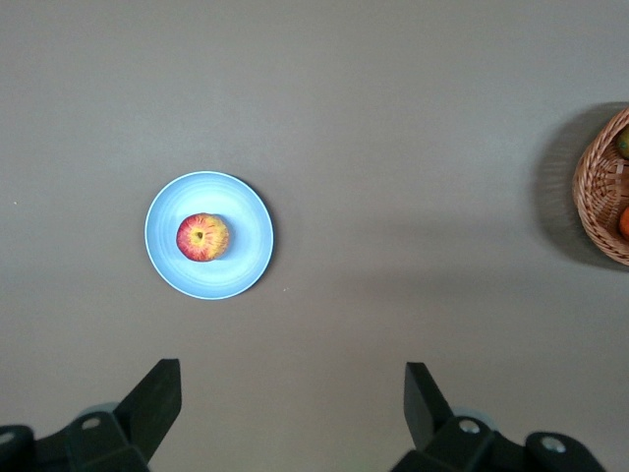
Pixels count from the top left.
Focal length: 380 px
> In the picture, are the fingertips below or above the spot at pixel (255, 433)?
In the picture, the fingertips are above the spot at pixel (255, 433).
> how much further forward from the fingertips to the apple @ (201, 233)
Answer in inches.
Approximately 15.2 in.
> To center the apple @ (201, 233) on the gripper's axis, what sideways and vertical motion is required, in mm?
It's 156 mm to the left and 38 mm up in the gripper's frame.
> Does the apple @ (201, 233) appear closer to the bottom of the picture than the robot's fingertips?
No.
